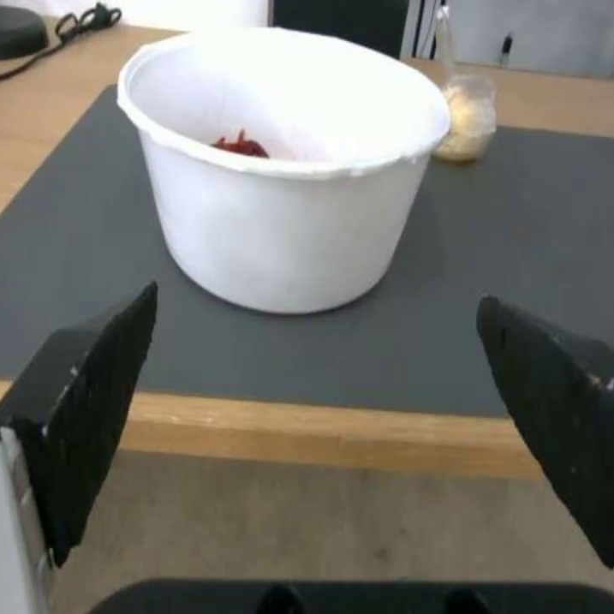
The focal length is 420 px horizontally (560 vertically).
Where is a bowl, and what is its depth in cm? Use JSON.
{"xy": [284, 188], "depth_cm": 21.9}
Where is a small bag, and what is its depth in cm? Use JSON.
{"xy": [467, 120], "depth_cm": 44.0}
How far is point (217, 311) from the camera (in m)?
0.281
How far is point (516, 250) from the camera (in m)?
0.361
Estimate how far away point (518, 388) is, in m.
0.101
